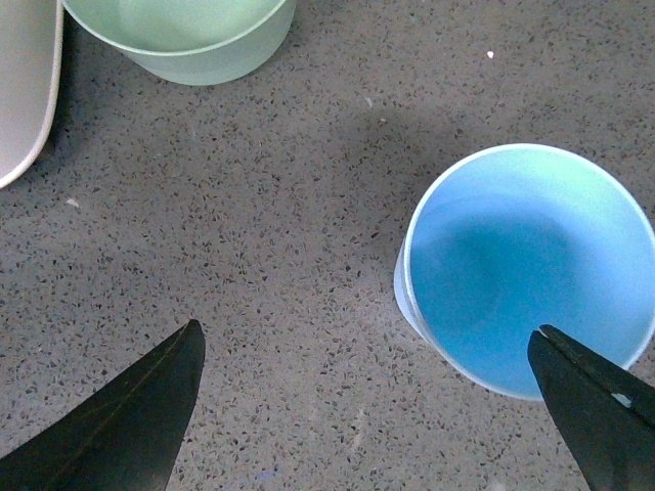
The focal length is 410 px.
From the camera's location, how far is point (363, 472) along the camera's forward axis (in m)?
0.18

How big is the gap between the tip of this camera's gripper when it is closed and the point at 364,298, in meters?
0.10

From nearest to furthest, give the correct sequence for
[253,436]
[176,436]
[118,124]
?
[176,436] → [253,436] → [118,124]

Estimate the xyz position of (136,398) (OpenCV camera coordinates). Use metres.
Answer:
(-0.034, 0.026, 0.072)

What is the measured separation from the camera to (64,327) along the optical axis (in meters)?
0.20

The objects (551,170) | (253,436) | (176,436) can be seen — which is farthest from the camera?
(253,436)

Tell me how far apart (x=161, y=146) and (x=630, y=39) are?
265 millimetres

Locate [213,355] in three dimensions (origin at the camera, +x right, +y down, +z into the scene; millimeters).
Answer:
(-54, 50, 194)

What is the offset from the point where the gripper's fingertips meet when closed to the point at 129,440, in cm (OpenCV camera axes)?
(-4.3, 1.1, -3.2)

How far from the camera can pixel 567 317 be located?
0.472 feet

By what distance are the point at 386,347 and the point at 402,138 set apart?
108 mm

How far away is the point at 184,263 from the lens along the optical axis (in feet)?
0.66

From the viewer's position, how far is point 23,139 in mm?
183

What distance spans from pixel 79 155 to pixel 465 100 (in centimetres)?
20.6

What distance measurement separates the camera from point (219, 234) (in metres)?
0.20

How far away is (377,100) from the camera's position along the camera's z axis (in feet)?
0.72

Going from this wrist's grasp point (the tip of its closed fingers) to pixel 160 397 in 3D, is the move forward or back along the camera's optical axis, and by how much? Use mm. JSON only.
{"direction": "back", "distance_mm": 23}

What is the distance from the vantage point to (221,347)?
19.5cm

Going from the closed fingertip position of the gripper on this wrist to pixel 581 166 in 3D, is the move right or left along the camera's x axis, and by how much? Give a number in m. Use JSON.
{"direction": "right", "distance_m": 0.070}

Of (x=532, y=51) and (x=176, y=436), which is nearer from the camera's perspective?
(x=176, y=436)

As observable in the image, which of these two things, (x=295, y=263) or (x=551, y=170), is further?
(x=295, y=263)

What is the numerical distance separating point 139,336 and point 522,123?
22.4 centimetres

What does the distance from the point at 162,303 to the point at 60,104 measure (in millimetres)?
122

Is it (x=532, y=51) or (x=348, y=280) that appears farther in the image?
(x=532, y=51)

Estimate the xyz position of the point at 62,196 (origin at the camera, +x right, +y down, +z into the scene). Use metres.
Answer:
(-0.135, -0.028, 0.207)

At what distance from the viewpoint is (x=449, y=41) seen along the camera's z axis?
226 millimetres
